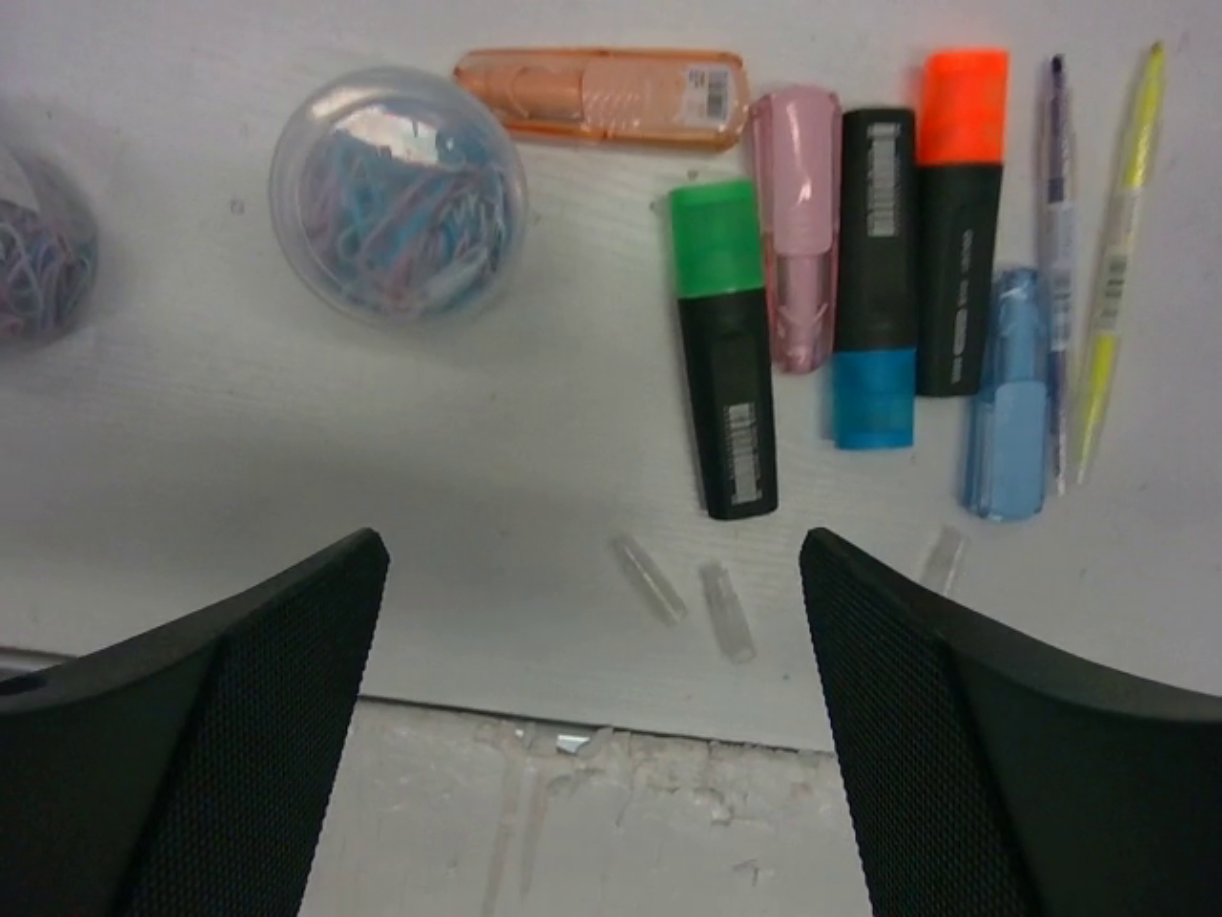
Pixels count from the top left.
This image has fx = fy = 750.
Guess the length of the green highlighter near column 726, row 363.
10 cm
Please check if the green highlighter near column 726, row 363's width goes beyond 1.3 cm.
yes
